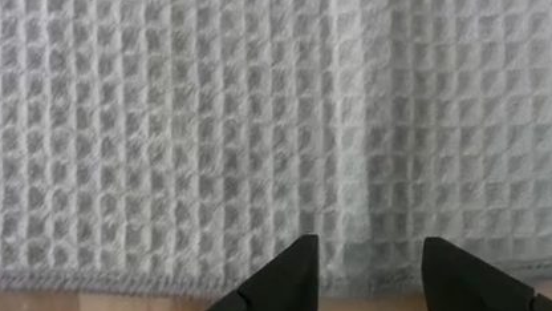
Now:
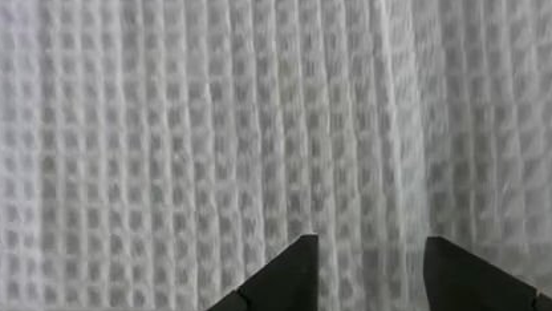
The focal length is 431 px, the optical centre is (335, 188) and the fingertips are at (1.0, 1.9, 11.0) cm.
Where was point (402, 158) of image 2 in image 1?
[343, 121]
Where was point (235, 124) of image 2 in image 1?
[172, 76]
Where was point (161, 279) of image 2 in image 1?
[85, 236]
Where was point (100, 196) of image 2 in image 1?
[18, 145]
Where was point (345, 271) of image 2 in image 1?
[281, 232]
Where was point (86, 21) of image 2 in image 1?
out of view
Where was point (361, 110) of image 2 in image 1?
[304, 70]
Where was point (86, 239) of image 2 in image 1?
[1, 191]
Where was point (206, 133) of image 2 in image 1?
[140, 83]
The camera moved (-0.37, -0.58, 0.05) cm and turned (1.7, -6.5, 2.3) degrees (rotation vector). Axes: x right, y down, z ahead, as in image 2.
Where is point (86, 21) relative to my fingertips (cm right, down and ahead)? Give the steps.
Same point in image 1: out of view, so can't triangulate
Depth by eye ≈ 12.5 cm
Right of the camera = (x - centre x) * depth / focal length = (86 - 335) * 12.5 / 431 = -7.2 cm
Down from the camera = (y - centre y) * depth / focal length = (21 - 188) * 12.5 / 431 = -4.8 cm
Offset = (right, down, depth) - fingertips = (-7.2, -4.8, 12.5) - (1.0, 1.9, 11.0) = (-8.2, -6.7, 1.5) cm
Between the fingers? no
